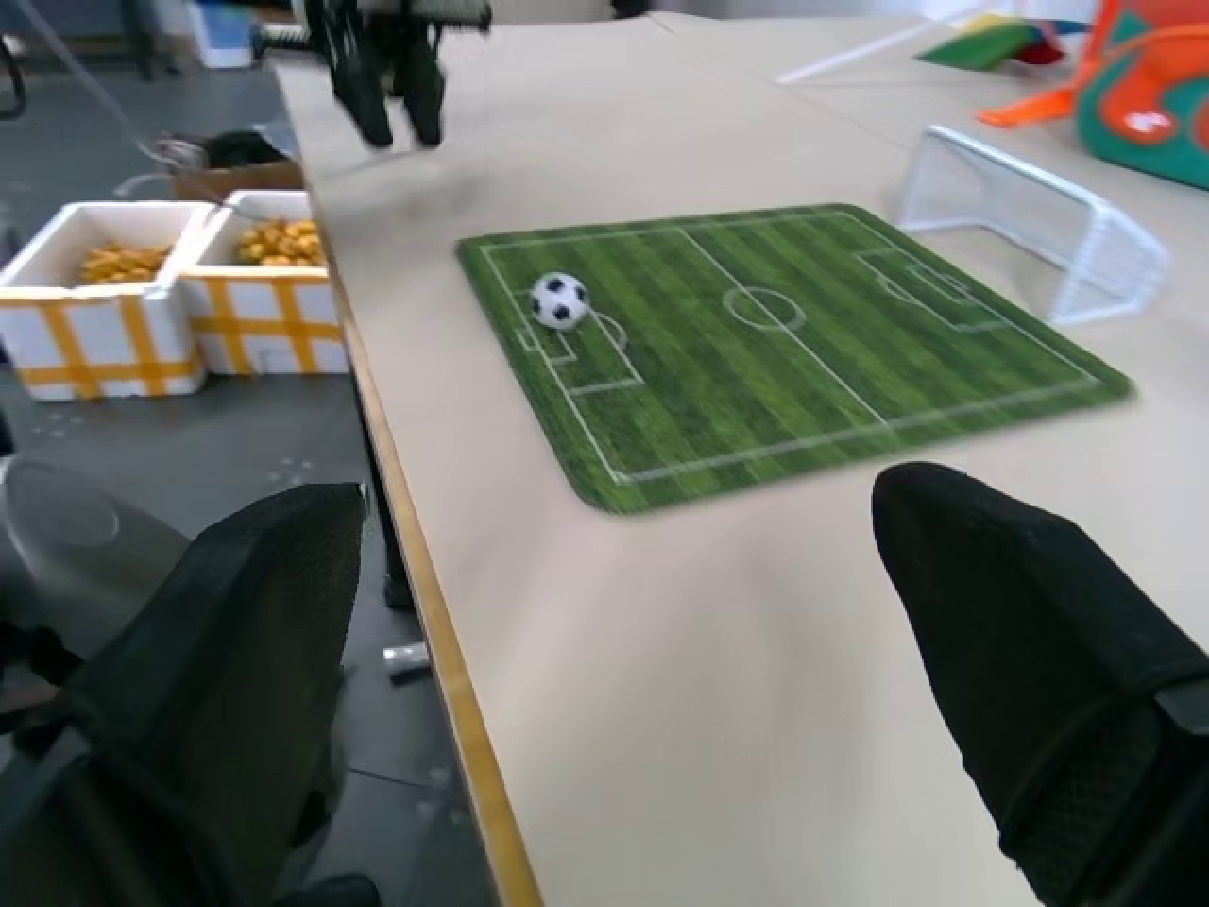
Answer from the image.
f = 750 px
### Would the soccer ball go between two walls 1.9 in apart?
Yep

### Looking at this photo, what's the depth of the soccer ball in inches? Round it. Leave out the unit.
12

